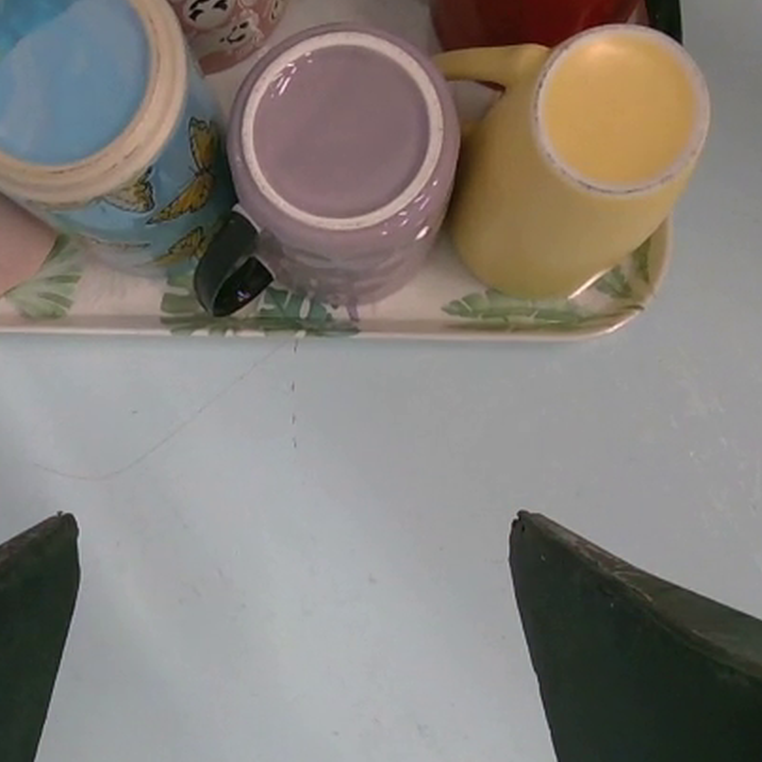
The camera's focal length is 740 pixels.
Would the gripper have to move left or right to meet the yellow-green mug?
A. right
B. left
-> A.
What's the sideways correction so the jaws line up with the leaf-patterned tray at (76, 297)?
A. 106 millimeters to the right
B. 106 millimeters to the left
-> B.
Please estimate how far the leaf-patterned tray lies ahead of the gripper tips along its pointing axis.
A. 198 millimeters
B. 97 millimeters
C. 138 millimeters
-> A.
How far in front of the end effector tip, along its axis, is the yellow-green mug?
A. 76 millimeters
B. 137 millimeters
-> B.
